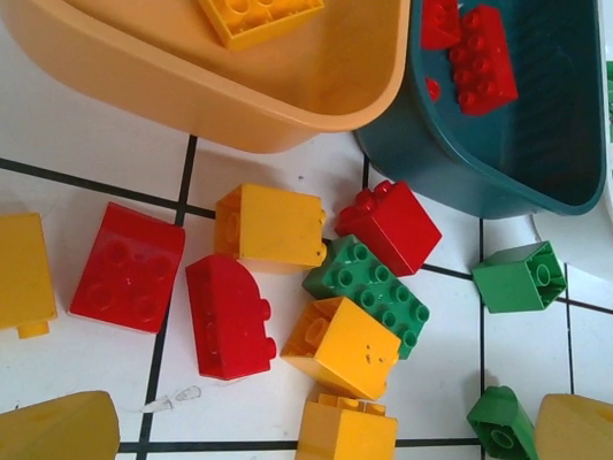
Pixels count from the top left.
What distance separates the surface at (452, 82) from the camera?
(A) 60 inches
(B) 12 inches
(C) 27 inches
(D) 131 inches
B
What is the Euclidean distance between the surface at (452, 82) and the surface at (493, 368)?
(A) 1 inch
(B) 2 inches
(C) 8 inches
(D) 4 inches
C
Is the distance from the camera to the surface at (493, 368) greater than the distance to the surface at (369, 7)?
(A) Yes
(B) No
A
